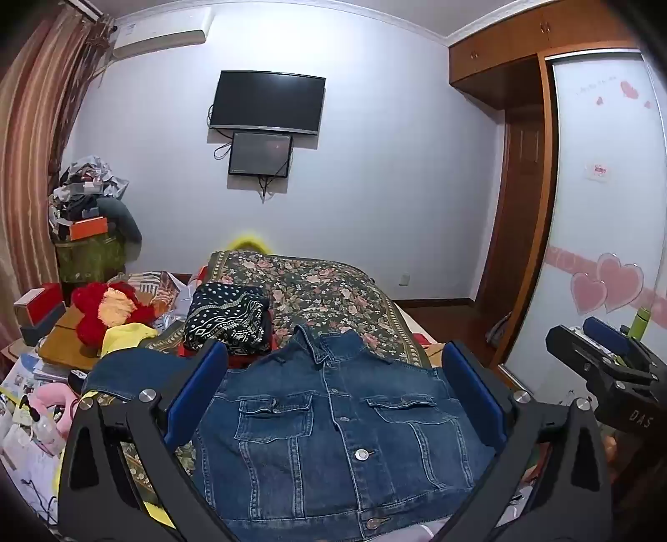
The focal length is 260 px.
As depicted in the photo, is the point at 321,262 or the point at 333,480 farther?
the point at 321,262

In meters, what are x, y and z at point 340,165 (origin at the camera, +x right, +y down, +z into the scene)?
(0.043, -0.732, 1.722)

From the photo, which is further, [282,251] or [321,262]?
[282,251]

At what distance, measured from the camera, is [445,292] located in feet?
7.65

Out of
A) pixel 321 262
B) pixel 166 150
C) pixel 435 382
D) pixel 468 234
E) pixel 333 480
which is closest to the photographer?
pixel 333 480

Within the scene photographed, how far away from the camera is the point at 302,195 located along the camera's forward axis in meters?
1.73

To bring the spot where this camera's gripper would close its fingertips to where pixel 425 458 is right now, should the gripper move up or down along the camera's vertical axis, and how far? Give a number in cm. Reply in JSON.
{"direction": "down", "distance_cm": 20.8}

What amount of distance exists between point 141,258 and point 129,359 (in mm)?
1552

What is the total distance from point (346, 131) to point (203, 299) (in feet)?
5.09

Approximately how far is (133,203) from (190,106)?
0.81 m

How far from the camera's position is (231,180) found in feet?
5.17

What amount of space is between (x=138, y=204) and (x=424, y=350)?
6.504ft

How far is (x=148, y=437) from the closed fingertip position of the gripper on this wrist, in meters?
0.10

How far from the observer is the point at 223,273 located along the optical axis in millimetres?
863

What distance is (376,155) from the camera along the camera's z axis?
175.4 cm

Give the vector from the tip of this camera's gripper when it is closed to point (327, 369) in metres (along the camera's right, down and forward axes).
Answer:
(-0.015, 0.185, 0.401)

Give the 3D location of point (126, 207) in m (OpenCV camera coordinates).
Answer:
(-1.550, -0.454, 1.407)

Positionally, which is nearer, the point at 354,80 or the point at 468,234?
the point at 354,80

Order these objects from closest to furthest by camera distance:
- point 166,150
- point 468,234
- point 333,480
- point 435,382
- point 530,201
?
point 333,480 < point 435,382 < point 166,150 < point 530,201 < point 468,234

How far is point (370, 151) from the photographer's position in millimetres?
1732

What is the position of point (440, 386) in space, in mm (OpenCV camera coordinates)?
(236, 265, 497)

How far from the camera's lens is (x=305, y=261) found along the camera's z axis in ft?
3.86

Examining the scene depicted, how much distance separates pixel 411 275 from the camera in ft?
7.09

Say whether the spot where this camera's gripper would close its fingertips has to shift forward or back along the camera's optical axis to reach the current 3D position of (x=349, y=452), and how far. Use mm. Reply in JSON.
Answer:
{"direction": "forward", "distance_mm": 123}

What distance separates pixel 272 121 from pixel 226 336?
1.47 m

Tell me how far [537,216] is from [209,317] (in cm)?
227.0

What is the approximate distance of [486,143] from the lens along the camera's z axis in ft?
6.34
